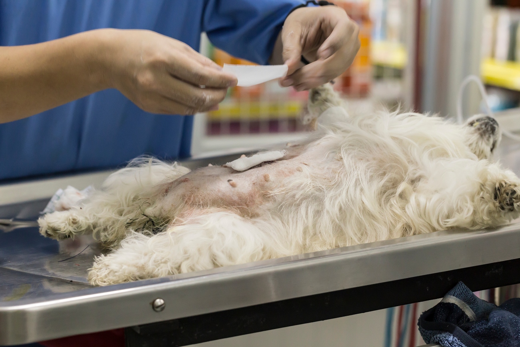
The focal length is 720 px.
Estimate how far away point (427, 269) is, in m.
0.806
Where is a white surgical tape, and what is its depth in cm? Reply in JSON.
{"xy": [255, 73], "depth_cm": 86.7}
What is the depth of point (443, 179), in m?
0.918
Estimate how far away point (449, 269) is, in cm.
81.4
